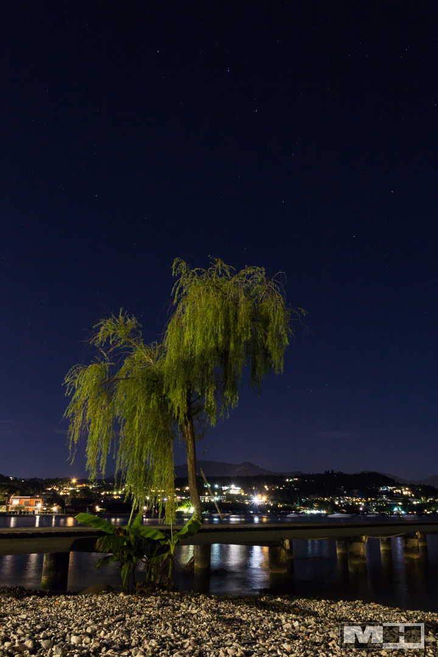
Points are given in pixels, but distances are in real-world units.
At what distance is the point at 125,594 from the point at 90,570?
15.9 m

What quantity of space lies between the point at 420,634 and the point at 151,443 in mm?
9885

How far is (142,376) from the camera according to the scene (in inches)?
608

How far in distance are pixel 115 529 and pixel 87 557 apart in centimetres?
2307

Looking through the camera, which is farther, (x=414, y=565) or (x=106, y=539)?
(x=414, y=565)

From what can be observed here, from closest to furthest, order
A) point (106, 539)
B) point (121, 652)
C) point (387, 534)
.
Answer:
1. point (121, 652)
2. point (106, 539)
3. point (387, 534)

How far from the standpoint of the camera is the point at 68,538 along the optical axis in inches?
498

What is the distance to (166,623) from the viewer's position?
242 inches

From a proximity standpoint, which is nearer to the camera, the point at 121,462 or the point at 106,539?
the point at 106,539

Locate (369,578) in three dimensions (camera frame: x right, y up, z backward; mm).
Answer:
(7194, -11932, -20734)

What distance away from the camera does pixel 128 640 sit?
5.29 meters

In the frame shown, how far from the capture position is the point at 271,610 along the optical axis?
320 inches

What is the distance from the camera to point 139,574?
1791 cm

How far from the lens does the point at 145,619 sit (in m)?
6.44

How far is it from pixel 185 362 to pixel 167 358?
26.0 inches

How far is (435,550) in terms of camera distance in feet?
139

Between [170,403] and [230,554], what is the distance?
2445 cm

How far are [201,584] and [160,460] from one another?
577 centimetres

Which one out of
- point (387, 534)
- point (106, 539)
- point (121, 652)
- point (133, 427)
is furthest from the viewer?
point (387, 534)

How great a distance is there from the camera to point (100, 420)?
14914 millimetres

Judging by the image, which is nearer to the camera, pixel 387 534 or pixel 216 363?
pixel 216 363

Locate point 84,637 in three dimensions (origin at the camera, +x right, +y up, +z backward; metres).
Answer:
(-1.64, -3.75, -5.28)

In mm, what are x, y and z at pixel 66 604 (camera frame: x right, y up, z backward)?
(-2801, -5082, -7977)
